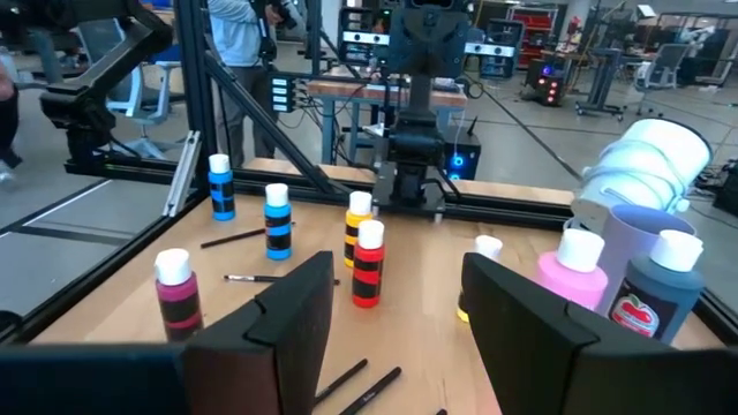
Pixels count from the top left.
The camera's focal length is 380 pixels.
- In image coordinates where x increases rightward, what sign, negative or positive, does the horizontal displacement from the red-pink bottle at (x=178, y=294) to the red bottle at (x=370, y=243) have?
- positive
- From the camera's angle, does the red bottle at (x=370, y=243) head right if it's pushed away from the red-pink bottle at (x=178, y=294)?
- yes
